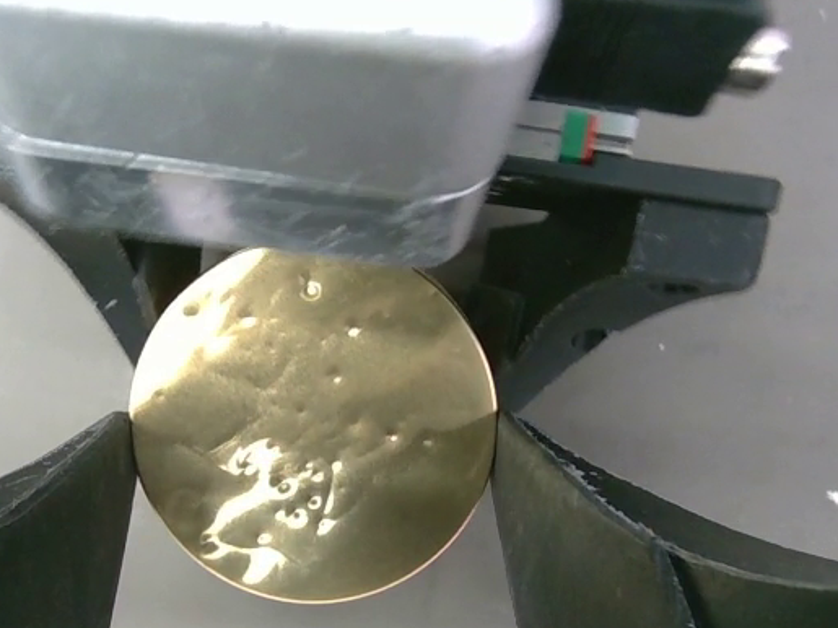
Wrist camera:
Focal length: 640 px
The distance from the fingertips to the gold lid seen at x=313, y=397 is 0.5in.
